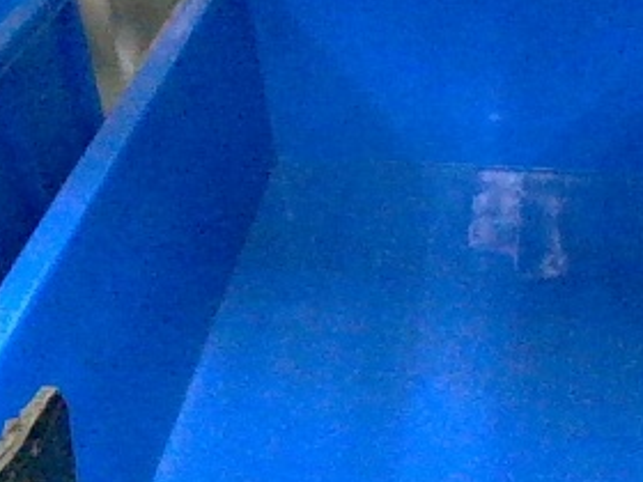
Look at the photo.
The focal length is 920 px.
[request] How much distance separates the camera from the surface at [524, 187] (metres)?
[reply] Roughly 0.703 m.
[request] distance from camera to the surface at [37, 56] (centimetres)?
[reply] It's about 59.8 cm away.
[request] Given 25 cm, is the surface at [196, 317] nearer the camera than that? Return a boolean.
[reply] false
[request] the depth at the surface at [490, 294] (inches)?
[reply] Somewhere near 24.0 in.
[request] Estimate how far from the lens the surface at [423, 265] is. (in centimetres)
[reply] The surface at [423, 265] sits about 63.8 cm away.
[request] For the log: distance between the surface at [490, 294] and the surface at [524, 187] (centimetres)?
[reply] ~12.9 cm
